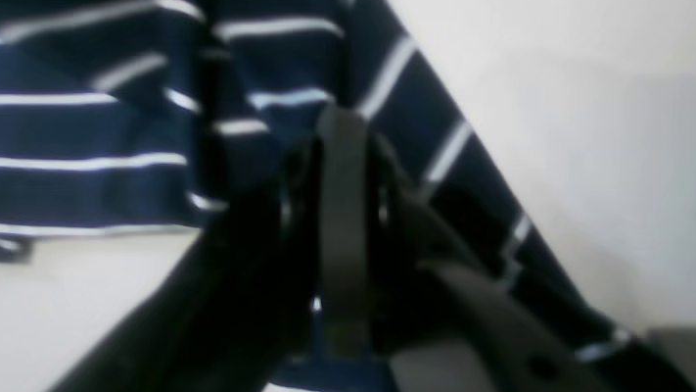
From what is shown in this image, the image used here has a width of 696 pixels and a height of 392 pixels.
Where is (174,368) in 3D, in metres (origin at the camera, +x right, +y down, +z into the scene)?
(-0.021, 0.021, 0.064)

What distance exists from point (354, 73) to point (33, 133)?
0.425ft

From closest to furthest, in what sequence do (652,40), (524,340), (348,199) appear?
(524,340), (348,199), (652,40)

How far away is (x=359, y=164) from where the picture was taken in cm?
10.2

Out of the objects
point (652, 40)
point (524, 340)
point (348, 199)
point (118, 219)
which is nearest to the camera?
point (524, 340)

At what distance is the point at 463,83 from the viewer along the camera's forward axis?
0.15m

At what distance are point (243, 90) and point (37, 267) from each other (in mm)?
109

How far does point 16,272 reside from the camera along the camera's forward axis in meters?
0.20

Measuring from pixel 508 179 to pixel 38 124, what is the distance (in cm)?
17.0

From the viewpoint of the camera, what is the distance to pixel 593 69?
0.14 metres

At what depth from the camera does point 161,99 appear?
0.18 meters

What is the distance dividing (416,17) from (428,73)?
1.8cm

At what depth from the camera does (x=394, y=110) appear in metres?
0.15

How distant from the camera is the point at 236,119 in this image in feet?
0.56

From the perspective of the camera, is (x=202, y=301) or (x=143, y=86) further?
(x=143, y=86)

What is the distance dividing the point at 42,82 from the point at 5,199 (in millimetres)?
47

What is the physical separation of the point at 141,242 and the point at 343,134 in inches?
4.22

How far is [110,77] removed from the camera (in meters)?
0.18

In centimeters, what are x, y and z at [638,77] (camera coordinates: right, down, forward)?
(7.2, -2.9, 13.4)

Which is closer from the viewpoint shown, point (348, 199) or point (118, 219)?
point (348, 199)

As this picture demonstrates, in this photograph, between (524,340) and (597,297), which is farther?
(597,297)

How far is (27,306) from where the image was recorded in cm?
20.1

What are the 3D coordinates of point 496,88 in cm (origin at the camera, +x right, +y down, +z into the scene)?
(4.0, -2.9, 14.6)
